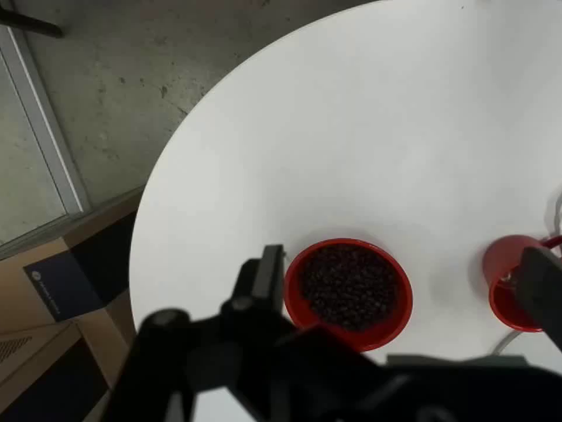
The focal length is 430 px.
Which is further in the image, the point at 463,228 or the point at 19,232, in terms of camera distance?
the point at 19,232

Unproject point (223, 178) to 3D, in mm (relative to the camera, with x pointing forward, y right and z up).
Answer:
(592, -77, 44)

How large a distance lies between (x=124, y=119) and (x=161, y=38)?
33.9 cm

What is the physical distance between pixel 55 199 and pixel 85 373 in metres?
0.976

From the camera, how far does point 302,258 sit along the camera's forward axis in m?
0.537

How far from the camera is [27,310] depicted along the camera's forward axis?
3.689ft

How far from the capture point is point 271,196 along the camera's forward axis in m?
0.580

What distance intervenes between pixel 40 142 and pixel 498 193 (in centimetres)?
173.0

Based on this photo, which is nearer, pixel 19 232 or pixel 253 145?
pixel 253 145

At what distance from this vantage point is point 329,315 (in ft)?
1.868

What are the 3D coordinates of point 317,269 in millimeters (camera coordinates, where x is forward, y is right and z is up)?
(554, 47, -75)

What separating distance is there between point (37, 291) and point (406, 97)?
3.279 ft

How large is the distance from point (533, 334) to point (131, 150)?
1.530 metres

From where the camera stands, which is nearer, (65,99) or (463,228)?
(463,228)

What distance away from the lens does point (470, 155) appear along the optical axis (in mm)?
492

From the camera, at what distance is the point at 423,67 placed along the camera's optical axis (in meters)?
0.475

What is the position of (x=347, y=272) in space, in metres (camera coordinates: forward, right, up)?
(0.554, 0.087, -0.081)

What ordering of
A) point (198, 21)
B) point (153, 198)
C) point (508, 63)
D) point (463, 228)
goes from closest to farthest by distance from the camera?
point (508, 63) < point (463, 228) < point (153, 198) < point (198, 21)

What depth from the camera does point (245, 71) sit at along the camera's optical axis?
1.751 feet

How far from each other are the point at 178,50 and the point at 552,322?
1586 mm

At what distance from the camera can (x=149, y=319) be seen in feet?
0.349

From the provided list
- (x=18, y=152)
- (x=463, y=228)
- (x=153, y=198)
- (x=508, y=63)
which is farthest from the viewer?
(x=18, y=152)

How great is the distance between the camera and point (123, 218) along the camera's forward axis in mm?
1202
